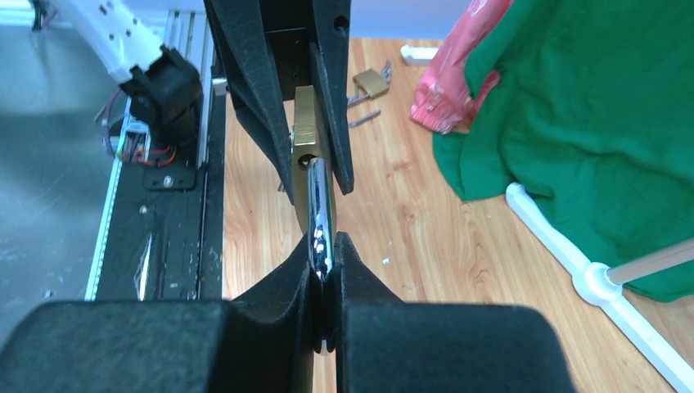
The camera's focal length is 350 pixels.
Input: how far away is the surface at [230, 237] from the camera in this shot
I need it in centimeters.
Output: 48.9 cm
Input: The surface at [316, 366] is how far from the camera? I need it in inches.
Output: 3.5 in
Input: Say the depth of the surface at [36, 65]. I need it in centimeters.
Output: 58.3 cm
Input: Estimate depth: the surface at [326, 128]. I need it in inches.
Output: 6.8 in
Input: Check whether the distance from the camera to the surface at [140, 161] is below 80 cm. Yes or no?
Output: yes
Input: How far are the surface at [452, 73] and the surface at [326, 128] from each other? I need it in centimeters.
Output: 42.0 cm
